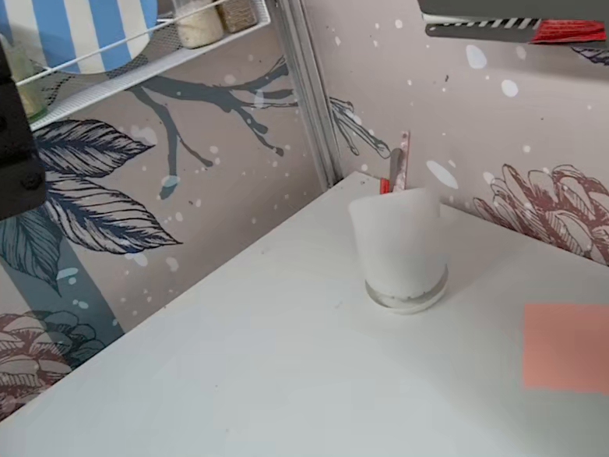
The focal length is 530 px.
Q: Jaw opening for the white cup at [399, 235]? Round it. Tell me briefly.
A: It measures about 11 centimeters.
